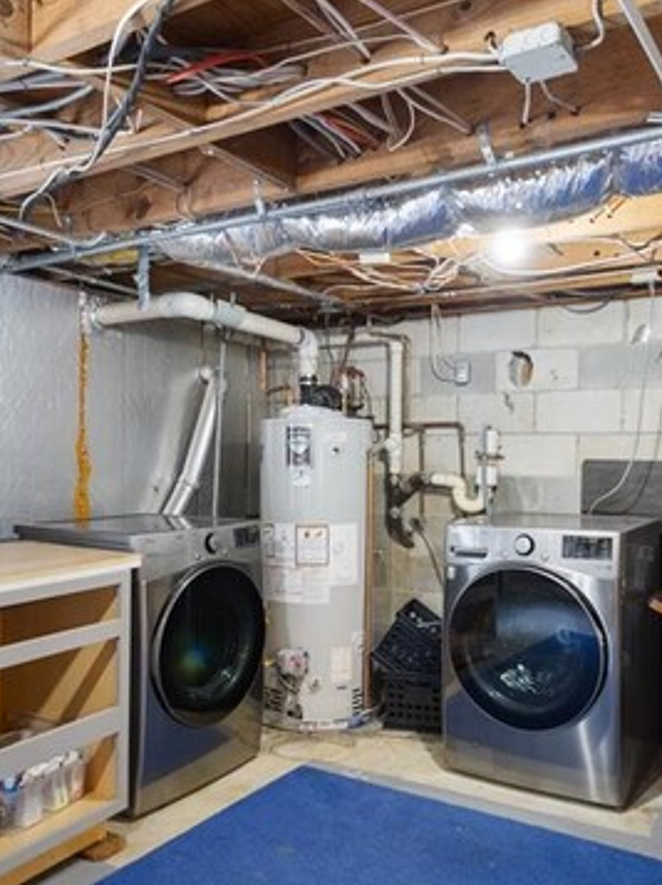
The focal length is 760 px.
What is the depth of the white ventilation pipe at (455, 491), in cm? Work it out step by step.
Edges: (432, 473), (482, 513)
Real size ≈ 30.9 cm
Size in pixels = √((482 - 432)² + (513 - 473)²) = 64 px
Depth = focal length · real size / size in pixels = 760 · 30.9 / 64 = 366.9 cm
